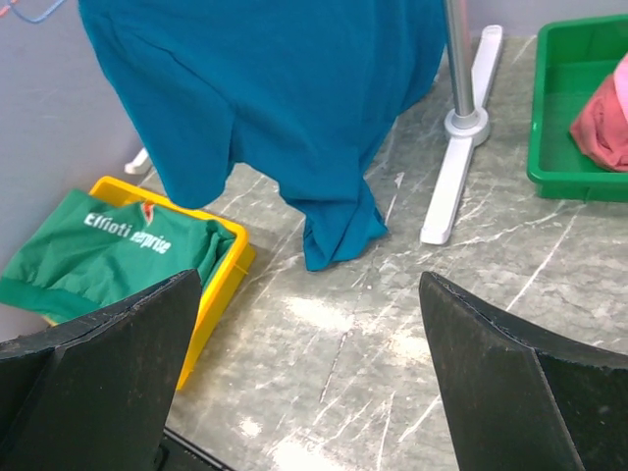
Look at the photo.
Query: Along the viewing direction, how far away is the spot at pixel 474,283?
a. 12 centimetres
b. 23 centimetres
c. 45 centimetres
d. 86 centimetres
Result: c
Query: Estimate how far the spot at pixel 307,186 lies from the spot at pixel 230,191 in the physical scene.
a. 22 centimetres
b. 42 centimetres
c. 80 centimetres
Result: a
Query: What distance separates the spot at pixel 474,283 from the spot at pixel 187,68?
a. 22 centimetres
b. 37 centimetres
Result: b
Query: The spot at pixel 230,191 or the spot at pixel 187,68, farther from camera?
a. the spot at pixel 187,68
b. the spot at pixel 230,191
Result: b
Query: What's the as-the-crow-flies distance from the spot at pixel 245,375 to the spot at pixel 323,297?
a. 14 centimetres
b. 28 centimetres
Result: a
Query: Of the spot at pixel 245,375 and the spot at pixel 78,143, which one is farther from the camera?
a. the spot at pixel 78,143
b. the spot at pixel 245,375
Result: a
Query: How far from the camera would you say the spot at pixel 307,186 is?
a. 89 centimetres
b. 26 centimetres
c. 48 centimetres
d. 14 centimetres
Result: c
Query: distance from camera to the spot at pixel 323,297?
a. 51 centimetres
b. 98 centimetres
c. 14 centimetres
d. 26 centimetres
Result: a
